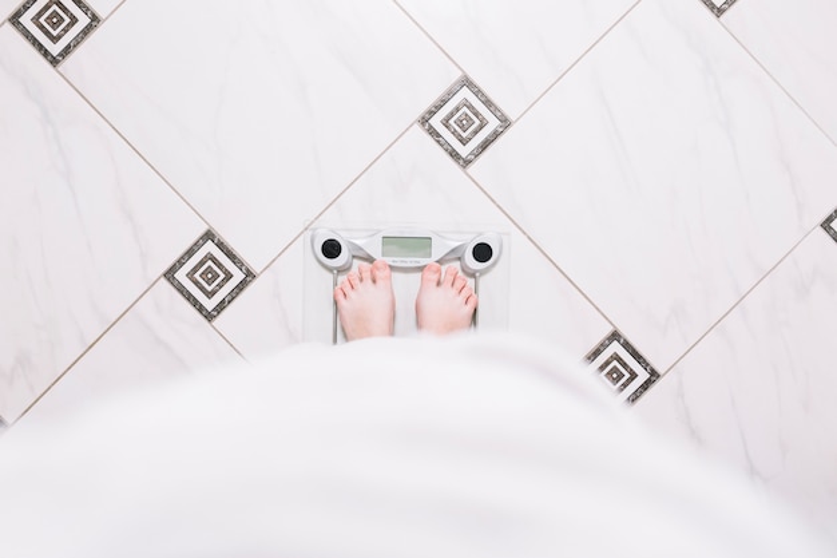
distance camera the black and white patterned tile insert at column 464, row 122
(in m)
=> Approx. 1.689 m
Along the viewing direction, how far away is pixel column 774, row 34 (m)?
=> Approx. 1.694 m
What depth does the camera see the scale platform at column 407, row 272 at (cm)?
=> Approx. 172.0 cm
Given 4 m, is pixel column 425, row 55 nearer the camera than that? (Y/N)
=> Y
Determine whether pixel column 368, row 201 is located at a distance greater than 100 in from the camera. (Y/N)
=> N
